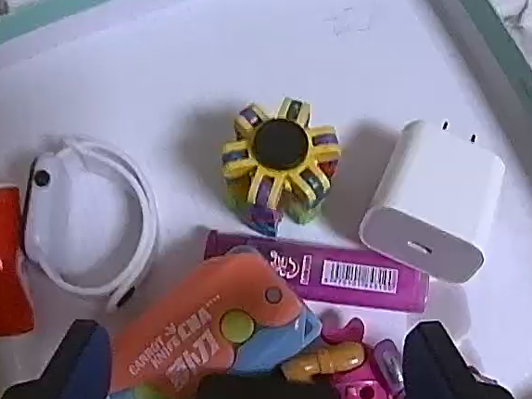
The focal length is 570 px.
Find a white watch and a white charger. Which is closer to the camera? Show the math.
White watch: at (89, 222), depth ≈ 21.8 cm
White charger: at (432, 212), depth ≈ 17.6 cm
Depths: 17.6 < 21.8
Closer to the camera: white charger
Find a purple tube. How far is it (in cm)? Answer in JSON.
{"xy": [325, 273], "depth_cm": 19.6}
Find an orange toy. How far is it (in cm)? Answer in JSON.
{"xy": [205, 342], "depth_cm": 17.3}
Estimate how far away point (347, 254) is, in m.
0.199
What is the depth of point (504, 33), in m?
0.211
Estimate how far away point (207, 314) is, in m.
0.174
